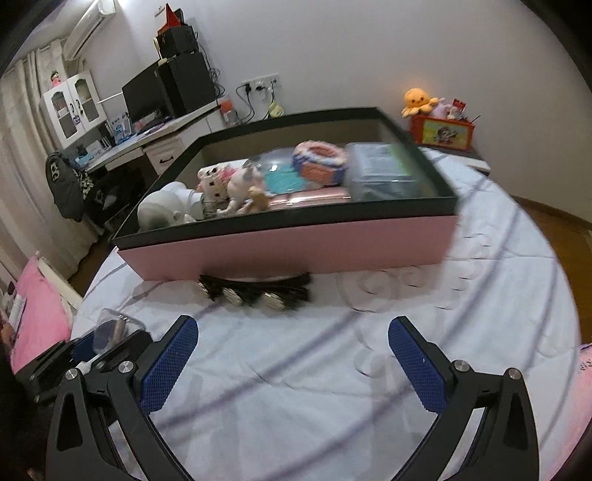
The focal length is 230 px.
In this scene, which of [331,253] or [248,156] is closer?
[331,253]

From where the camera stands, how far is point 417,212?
120mm

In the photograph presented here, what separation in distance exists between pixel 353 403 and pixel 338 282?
0.276ft

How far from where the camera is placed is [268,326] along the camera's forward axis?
14.8 cm

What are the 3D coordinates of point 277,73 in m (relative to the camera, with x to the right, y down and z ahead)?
(-0.083, -1.046, 1.020)

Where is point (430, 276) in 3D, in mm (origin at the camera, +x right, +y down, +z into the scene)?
(101, 16, 145)

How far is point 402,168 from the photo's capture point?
180 mm

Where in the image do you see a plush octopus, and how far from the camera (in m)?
(417, 100), 0.791 m

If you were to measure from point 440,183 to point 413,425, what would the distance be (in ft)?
0.511

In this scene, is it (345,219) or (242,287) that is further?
(242,287)

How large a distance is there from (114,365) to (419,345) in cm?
16.7

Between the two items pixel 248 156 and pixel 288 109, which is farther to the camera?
pixel 288 109

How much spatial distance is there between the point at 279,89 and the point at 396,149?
125.2 cm

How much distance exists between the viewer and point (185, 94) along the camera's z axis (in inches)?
36.68

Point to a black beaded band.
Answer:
[255,292]

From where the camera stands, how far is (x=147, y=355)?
0.071 m

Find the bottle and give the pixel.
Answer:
(111, 329)

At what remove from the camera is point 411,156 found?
17.8 cm

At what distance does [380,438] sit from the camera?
0.085 metres

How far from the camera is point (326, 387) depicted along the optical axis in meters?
0.113
